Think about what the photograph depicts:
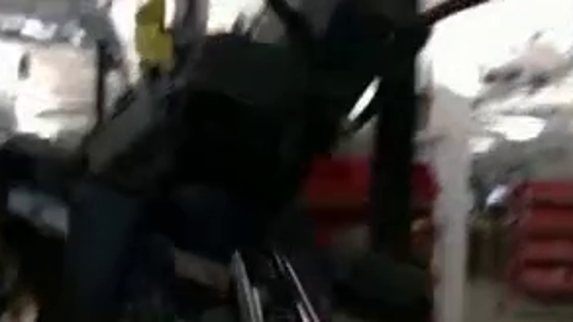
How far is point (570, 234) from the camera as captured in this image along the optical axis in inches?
174.77

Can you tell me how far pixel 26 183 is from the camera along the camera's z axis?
266mm

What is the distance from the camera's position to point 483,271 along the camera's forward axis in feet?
15.60

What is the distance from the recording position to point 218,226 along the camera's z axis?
26.8cm

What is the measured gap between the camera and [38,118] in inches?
189.05

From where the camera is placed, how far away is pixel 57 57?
4.92 m

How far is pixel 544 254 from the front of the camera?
442.4 centimetres
